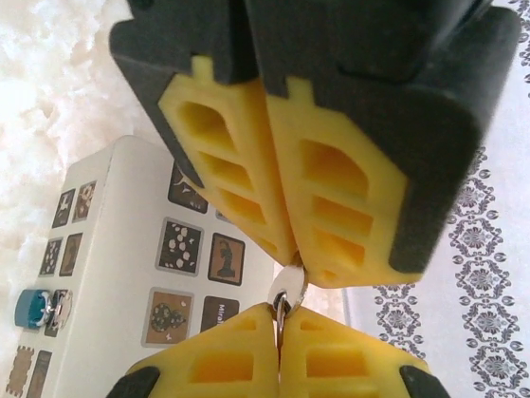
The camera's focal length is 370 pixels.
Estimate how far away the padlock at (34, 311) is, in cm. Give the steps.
Physical size ~ 2.5 cm
Edge pixels: (31, 329), (38, 289)
Size in pixels = sqrt((38 - 31)**2 + (329 - 289)**2) = 41 px
Depth = focal length * physical size / size in pixels = 370 * 2.5 / 41 = 22.6 cm
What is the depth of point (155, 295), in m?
0.256
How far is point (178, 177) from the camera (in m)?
0.290
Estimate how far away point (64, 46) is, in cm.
32.3
